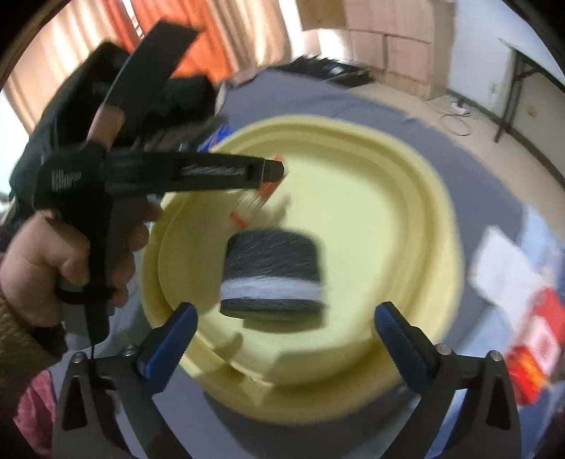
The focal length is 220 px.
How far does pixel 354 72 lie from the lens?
1.30 metres

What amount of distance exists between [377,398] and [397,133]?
0.40 metres

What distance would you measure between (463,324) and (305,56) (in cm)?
222.9

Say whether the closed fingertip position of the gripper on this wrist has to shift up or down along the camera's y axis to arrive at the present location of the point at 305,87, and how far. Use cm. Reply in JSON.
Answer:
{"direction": "up", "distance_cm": 43.4}

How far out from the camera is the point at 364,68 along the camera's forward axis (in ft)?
4.29

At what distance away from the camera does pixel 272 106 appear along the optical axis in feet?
1.47

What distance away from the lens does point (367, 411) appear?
153 millimetres

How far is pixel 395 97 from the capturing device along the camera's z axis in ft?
4.16

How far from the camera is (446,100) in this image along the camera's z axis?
118.6cm

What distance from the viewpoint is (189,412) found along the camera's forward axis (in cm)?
18.3

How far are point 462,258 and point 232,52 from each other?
180.8cm

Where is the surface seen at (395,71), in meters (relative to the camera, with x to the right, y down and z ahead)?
(0.829, -1.240, 1.135)

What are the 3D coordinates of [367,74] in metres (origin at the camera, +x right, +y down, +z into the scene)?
(0.678, -1.328, 1.343)

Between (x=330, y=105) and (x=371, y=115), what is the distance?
95mm

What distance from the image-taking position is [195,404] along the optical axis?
19.0cm

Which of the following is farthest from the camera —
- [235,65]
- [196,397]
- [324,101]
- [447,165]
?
[235,65]

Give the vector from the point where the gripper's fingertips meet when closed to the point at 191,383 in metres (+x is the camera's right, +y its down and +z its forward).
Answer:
(-0.116, 0.145, 0.075)

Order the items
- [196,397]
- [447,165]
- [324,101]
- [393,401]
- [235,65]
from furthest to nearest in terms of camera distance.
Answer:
1. [235,65]
2. [324,101]
3. [447,165]
4. [196,397]
5. [393,401]

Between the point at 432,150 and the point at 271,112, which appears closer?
the point at 432,150

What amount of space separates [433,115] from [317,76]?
0.90 meters

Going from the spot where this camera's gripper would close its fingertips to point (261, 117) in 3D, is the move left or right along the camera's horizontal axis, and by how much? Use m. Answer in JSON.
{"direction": "left", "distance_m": 0.054}

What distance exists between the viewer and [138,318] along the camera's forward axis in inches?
10.50

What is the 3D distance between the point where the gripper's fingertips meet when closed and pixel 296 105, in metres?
0.45

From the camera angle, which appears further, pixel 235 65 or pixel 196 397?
pixel 235 65

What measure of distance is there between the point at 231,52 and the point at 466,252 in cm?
180.5

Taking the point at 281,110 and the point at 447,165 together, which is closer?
the point at 447,165

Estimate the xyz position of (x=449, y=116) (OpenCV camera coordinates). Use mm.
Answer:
(1205, -875, 1080)
